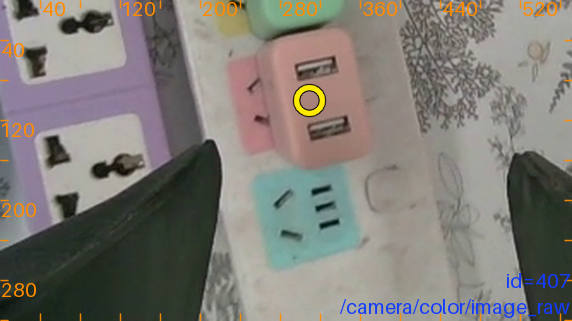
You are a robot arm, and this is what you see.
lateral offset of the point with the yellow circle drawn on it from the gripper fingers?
0.7 in left

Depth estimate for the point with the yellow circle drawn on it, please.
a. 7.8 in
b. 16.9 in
a

